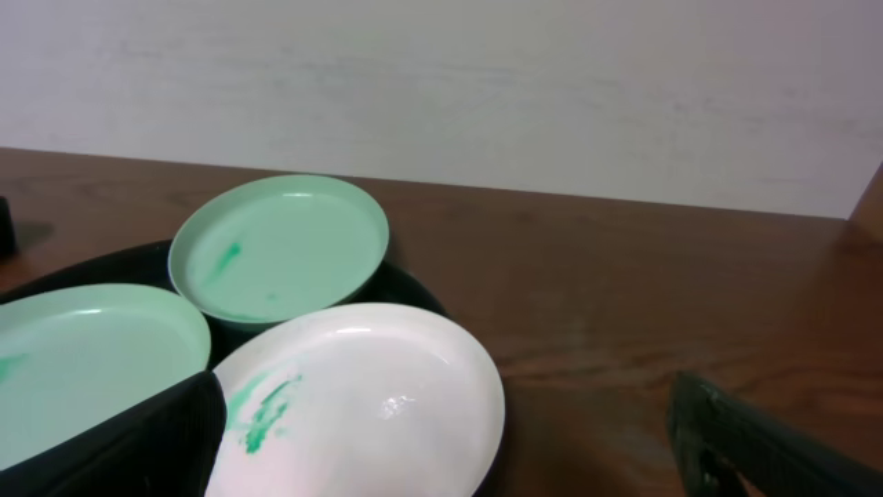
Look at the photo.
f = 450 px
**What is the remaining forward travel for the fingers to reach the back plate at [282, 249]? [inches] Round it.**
Around 12in to go.

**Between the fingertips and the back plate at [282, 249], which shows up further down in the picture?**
In the picture, the fingertips appear further down.

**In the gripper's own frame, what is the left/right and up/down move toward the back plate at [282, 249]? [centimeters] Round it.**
It's 14cm to the left and 10cm down in the gripper's frame.

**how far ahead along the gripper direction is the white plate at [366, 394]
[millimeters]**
Something like 150mm.

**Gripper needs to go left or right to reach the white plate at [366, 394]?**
Left, that's it.

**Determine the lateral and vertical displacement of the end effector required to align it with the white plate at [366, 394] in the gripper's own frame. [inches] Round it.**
Shift 2in to the left and 5in down.

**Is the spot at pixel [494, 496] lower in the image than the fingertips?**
Yes.

